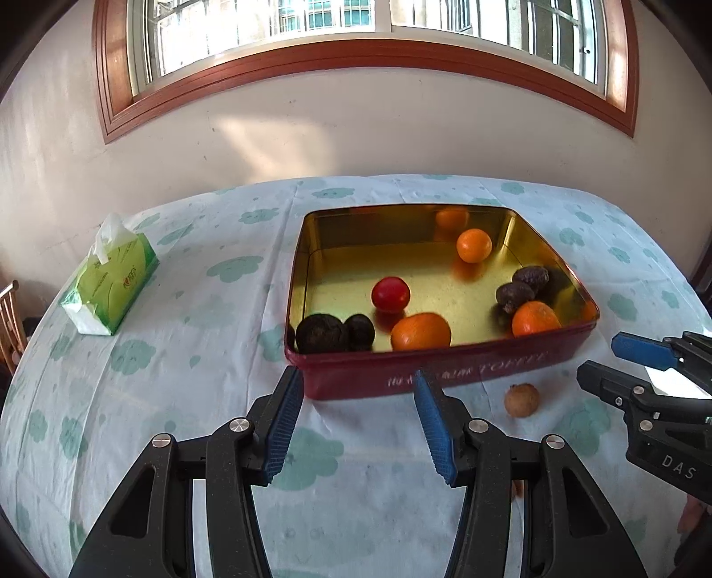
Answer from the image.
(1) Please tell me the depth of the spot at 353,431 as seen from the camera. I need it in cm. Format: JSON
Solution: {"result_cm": 15.9}
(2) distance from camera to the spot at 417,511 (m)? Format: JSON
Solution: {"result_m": 0.120}
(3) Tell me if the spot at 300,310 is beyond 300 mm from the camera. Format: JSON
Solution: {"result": false}
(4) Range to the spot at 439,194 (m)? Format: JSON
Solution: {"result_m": 0.404}
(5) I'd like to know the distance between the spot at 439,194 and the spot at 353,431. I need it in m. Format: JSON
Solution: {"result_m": 0.377}
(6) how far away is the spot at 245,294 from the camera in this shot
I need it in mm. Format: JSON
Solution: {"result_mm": 255}
